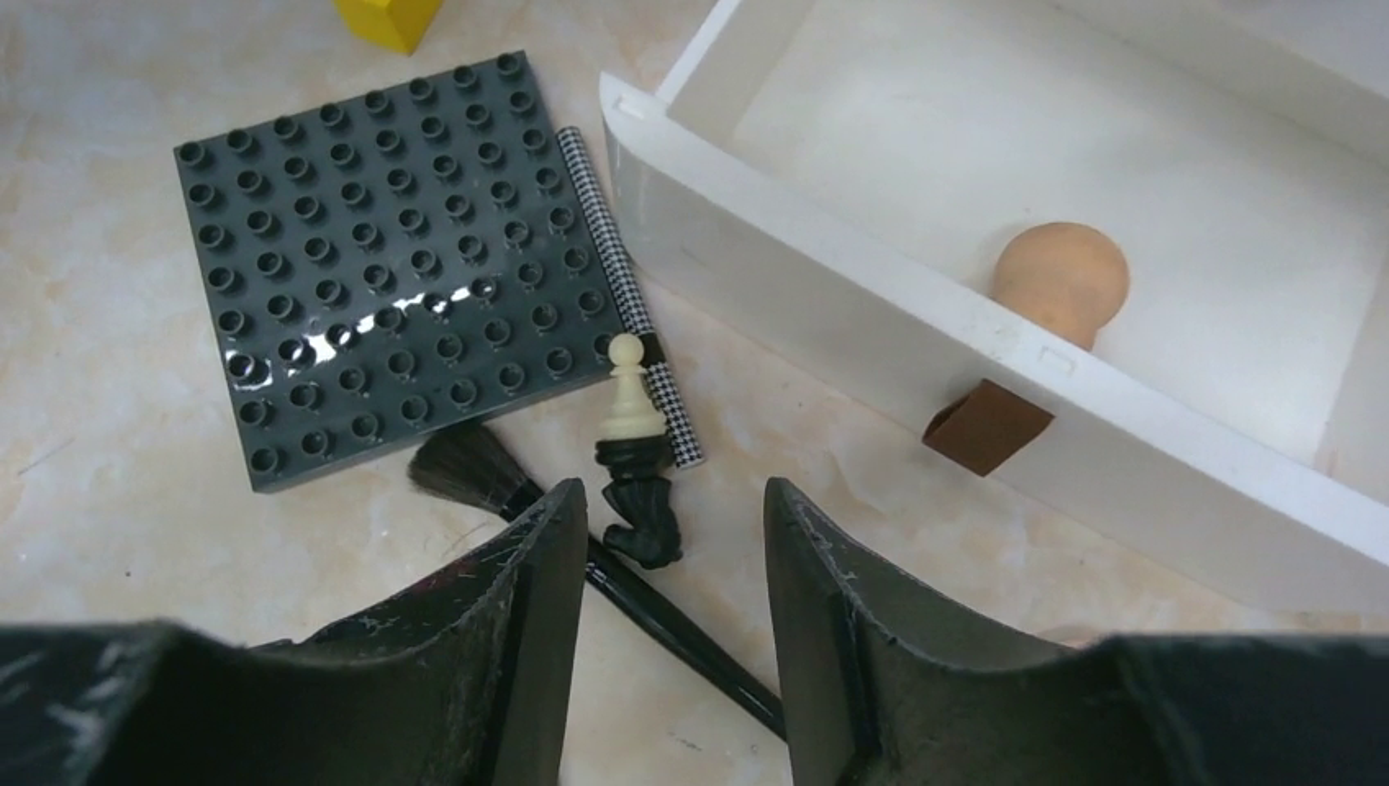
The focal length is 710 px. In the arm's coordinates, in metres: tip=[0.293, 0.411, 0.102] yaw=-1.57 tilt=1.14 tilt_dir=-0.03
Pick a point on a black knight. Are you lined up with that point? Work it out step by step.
Black knight: pixel (642, 511)
Spot straight below the gripper: (666, 527)
Gap right in the picture ≈ -0.007 m
Gap up in the picture ≈ 0.005 m
Picture right, in the arm's axes = (cos(yaw), sin(yaw)) = (cos(-1.57), sin(-1.57)) = (0.001, -1.000)
Picture up, in the arm's axes = (-sin(yaw), cos(yaw)) = (1.000, 0.001)
Move = gap right × picture right + gap up × picture up = -0.007 × (0.001, -1.000) + 0.005 × (1.000, 0.001) = (0.005, 0.007) m
Goal = tip + move = (0.293, 0.411) + (0.005, 0.007) = (0.298, 0.418) m
Length of the move = √(0.005² + 0.007²) = 0.009 m
Lined up (within 0.02 m)? 0.009 < 0.02, so yes
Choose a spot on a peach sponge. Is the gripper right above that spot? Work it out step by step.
Peach sponge: pixel (1062, 279)
Spot straight below the gripper: (666, 527)
Gap right in the picture ≈ 0.113 m
Gap up in the picture ≈ 0.068 m
Picture right, in the arm's axes = (cos(yaw), sin(yaw)) = (cos(-1.57), sin(-1.57)) = (0.001, -1.000)
Picture up, in the arm's axes = (-sin(yaw), cos(yaw)) = (1.000, 0.001)
Move = gap right × picture right + gap up × picture up = 0.113 × (0.001, -1.000) + 0.068 × (1.000, 0.001) = (0.068, -0.113) m
Goal = tip + move = (0.293, 0.411) + (0.068, -0.113) = (0.361, 0.298) m
Length of the move = √(0.068² + (-0.113)²) = 0.132 m
Lined up (within 0.02 m)? 0.132 ≥ 0.02, so no
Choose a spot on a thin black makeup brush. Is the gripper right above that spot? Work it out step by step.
Thin black makeup brush: pixel (664, 609)
Spot straight below the gripper: (666, 527)
Gap right in the picture ≈ 0.000 m
Gap up in the picture ≈ -0.025 m
Picture right, in the arm's axes = (cos(yaw), sin(yaw)) = (cos(-1.57), sin(-1.57)) = (0.001, -1.000)
Picture up, in the arm's axes = (-sin(yaw), cos(yaw)) = (1.000, 0.001)
Move = gap right × picture right + gap up × picture up = 0.000 × (0.001, -1.000) + (-0.025) × (1.000, 0.001) = (-0.025, 0.000) m
Goal = tip + move = (0.293, 0.411) + (-0.025, 0.000) = (0.268, 0.411) m
Length of the move = √((-0.025)² + 0.000²) = 0.025 m
Lined up (within 0.02 m)? 0.025 ≥ 0.02, so no
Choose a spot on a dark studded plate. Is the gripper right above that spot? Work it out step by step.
Dark studded plate: pixel (385, 262)
Spot straight below the gripper: (666, 527)
Gap right in the picture ≈ -0.095 m
Gap up in the picture ≈ 0.087 m
Picture right, in the arm's axes = (cos(yaw), sin(yaw)) = (cos(-1.57), sin(-1.57)) = (0.001, -1.000)
Picture up, in the arm's axes = (-sin(yaw), cos(yaw)) = (1.000, 0.001)
Move = gap right × picture right + gap up × picture up = -0.095 × (0.001, -1.000) + 0.087 × (1.000, 0.001) = (0.087, 0.095) m
Goal = tip + move = (0.293, 0.411) + (0.087, 0.095) = (0.380, 0.506) m
Length of the move = √(0.087² + 0.095²) = 0.129 m
Lined up (within 0.02 m)? 0.129 ≥ 0.02, so no
